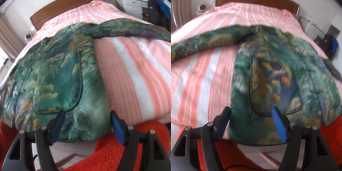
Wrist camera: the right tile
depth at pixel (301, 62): 28 cm
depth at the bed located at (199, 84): 16 cm
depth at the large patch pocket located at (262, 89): 17 cm
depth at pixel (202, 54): 20 cm
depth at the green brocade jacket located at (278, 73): 20 cm
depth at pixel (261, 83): 17 cm
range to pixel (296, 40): 46 cm
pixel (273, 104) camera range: 16 cm
